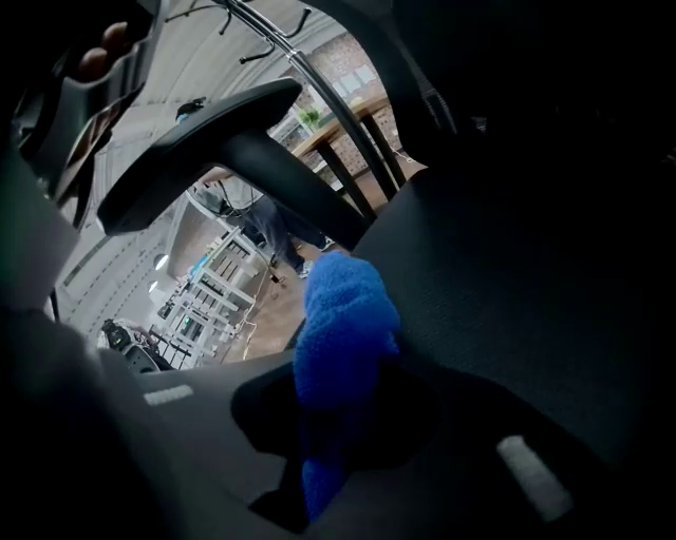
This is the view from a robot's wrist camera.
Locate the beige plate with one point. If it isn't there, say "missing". missing
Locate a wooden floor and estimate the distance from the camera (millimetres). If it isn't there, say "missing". (278, 307), 1403 millimeters
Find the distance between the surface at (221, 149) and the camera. 113 millimeters
